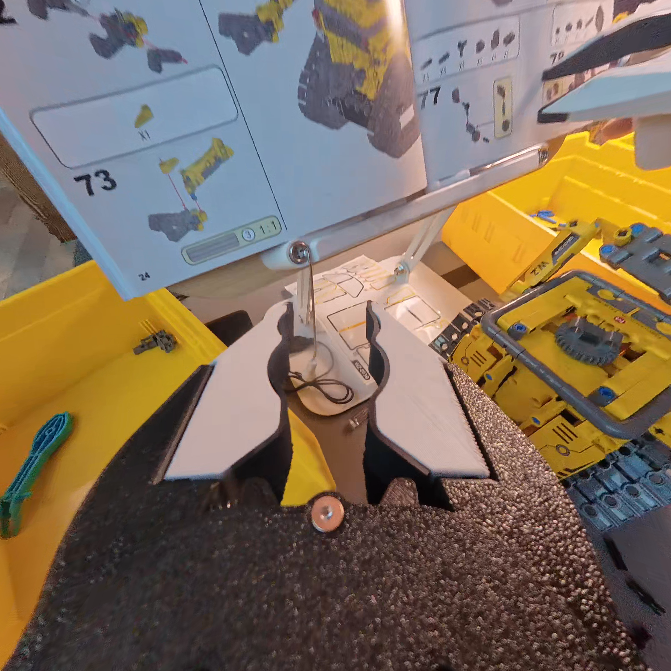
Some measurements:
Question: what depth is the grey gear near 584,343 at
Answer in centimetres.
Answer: 15.3 cm, roughly.

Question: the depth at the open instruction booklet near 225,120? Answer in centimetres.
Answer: Close to 11.7 cm.

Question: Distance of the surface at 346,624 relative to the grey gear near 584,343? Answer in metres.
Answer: I'd say 0.180 m.

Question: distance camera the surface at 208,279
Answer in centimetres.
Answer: Approximately 14.4 cm.

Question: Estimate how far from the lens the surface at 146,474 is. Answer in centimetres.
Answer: Depth: 6.2 cm.

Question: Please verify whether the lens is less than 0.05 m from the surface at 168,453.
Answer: No

